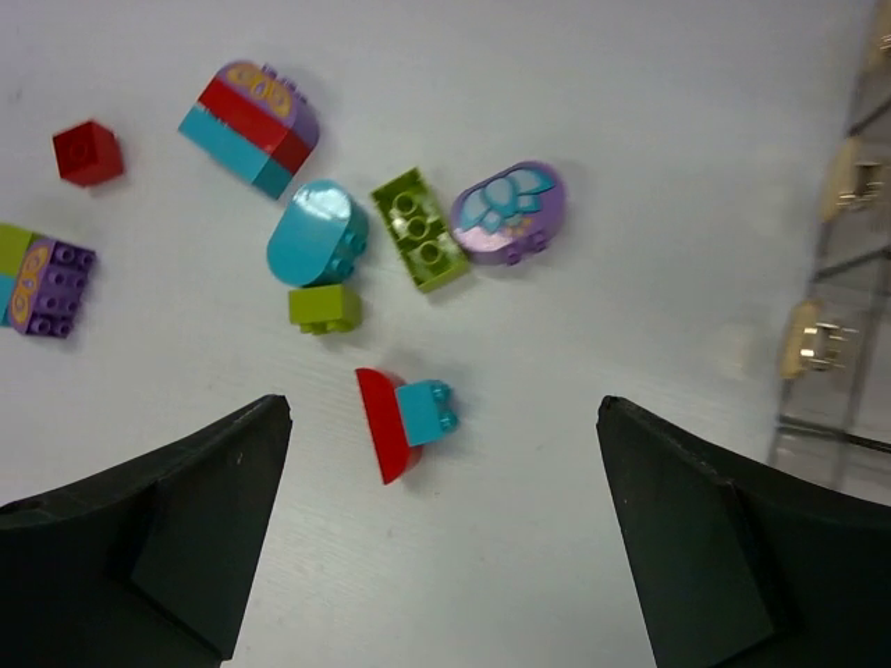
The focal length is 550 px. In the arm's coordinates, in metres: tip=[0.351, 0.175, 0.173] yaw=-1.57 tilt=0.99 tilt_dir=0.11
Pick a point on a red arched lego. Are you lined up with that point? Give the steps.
Red arched lego: pixel (397, 455)
Spot straight below the gripper: (495, 404)
Gap right in the picture: about -0.049 m
Gap up in the picture: about -0.026 m
Picture right, in the arm's axes = (cos(yaw), sin(yaw)) = (cos(-1.57), sin(-1.57)) = (0.001, -1.000)
Picture up, in the arm's axes = (-sin(yaw), cos(yaw)) = (1.000, 0.001)
Move = gap right * picture right + gap up * picture up = -0.049 * (0.001, -1.000) + (-0.026) * (1.000, 0.001) = (-0.026, 0.049) m
Goal = tip + move = (0.351, 0.175) + (-0.026, 0.049) = (0.325, 0.224) m
Distance to move = sqrt((-0.026)^2 + 0.049^2) = 0.055 m
Lined up (within 0.02 m)? 0.055 >= 0.02, so no
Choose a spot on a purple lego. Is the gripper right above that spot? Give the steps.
Purple lego: pixel (508, 216)
Spot straight below the gripper: (495, 404)
Gap right in the picture: about 0.012 m
Gap up in the picture: about 0.097 m
Picture right, in the arm's axes = (cos(yaw), sin(yaw)) = (cos(-1.57), sin(-1.57)) = (0.001, -1.000)
Picture up, in the arm's axes = (-sin(yaw), cos(yaw)) = (1.000, 0.001)
Move = gap right * picture right + gap up * picture up = 0.012 * (0.001, -1.000) + 0.097 * (1.000, 0.001) = (0.097, -0.012) m
Goal = tip + move = (0.351, 0.175) + (0.097, -0.012) = (0.448, 0.163) m
Distance to move = sqrt(0.097^2 + (-0.012)^2) = 0.098 m
Lined up (within 0.02 m)? 0.098 >= 0.02, so no
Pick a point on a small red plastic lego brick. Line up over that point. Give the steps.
Small red plastic lego brick: pixel (88, 152)
Spot straight below the gripper: (495, 404)
Gap right in the picture: about -0.255 m
Gap up in the picture: about 0.162 m
Picture right, in the arm's axes = (cos(yaw), sin(yaw)) = (cos(-1.57), sin(-1.57)) = (0.001, -1.000)
Picture up, in the arm's axes = (-sin(yaw), cos(yaw)) = (1.000, 0.001)
Move = gap right * picture right + gap up * picture up = -0.255 * (0.001, -1.000) + 0.162 * (1.000, 0.001) = (0.162, 0.255) m
Goal = tip + move = (0.351, 0.175) + (0.162, 0.255) = (0.513, 0.430) m
Distance to move = sqrt(0.162^2 + 0.255^2) = 0.302 m
Lined up before the move (within 0.02 m)? 0.302 >= 0.02, so no
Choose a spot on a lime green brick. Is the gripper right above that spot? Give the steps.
Lime green brick: pixel (323, 309)
Spot straight below the gripper: (495, 404)
Gap right in the picture: about -0.089 m
Gap up in the picture: about 0.052 m
Picture right, in the arm's axes = (cos(yaw), sin(yaw)) = (cos(-1.57), sin(-1.57)) = (0.001, -1.000)
Picture up, in the arm's axes = (-sin(yaw), cos(yaw)) = (1.000, 0.001)
Move = gap right * picture right + gap up * picture up = -0.089 * (0.001, -1.000) + 0.052 * (1.000, 0.001) = (0.052, 0.089) m
Goal = tip + move = (0.351, 0.175) + (0.052, 0.089) = (0.403, 0.264) m
Distance to move = sqrt(0.052^2 + 0.089^2) = 0.103 m
Lined up (within 0.02 m)? 0.103 >= 0.02, so no
